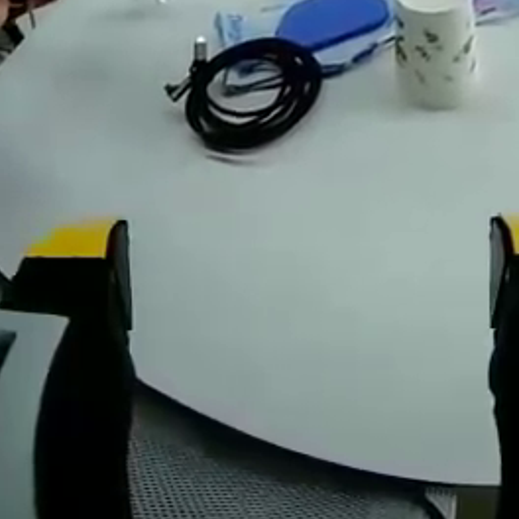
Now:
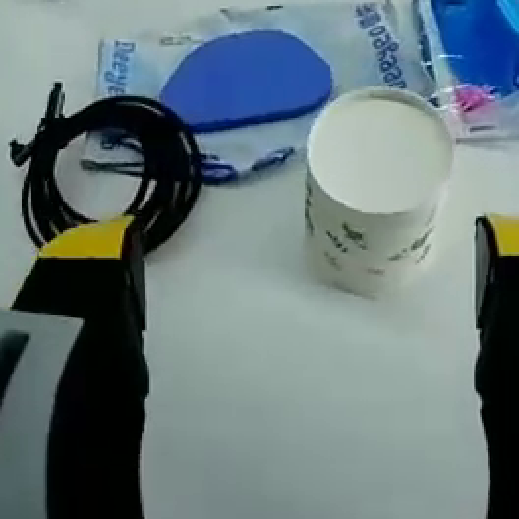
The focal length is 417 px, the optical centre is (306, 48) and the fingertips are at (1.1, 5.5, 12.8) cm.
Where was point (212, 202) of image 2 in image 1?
[330, 88]
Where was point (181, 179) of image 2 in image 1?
[307, 79]
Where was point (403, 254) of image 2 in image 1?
[461, 56]
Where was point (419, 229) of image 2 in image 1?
[465, 31]
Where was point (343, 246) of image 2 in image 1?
[426, 54]
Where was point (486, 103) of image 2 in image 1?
out of view
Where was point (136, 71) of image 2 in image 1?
[248, 30]
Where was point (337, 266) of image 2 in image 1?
[424, 81]
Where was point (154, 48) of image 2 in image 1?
[257, 15]
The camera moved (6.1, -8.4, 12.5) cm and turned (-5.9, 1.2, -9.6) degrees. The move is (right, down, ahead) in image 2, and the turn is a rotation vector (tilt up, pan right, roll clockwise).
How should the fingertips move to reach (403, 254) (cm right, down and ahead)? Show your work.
Same point in image 1: (461, 56)
Lens distortion: too large to triangulate
Depth: about 14.5 cm
Right of the camera: about 3.8 cm
Down from the camera: about 8.1 cm
From the fingertips = (right, down, depth) - fingertips = (3.8, 8.1, 14.5) - (1.1, 5.5, 12.8) = (2.7, 2.6, 1.7) cm
Would the fingertips close on that exact spot? no
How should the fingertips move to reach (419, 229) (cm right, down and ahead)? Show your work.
Same point in image 1: (465, 31)
Lens distortion: large, but it has little effect on this depth
Without the rotation = (465, 31) rotated by (5.9, -1.2, 9.6) degrees = (460, 14)
Disparity in y = 14 - 229 = -215 px
Pixels from centre = 14 - 48 = -34 px
Depth = (focal length * move down - pixels from centre * move ahead) / disparity = (417 * (-8.4) - (-34) * 12.5) / (-215) = (-3502.8 - (-425)) / (-215) = -3077.8 / (-215) = 14.3 cm
Right of the camera: about 4.3 cm
Down from the camera: about 6.9 cm
From the fingertips = (right, down, depth) - fingertips = (4.3, 6.9, 14.3) - (1.1, 5.5, 12.8) = (3.2, 1.4, 1.5) cm
Would the fingertips close on that exact spot? no
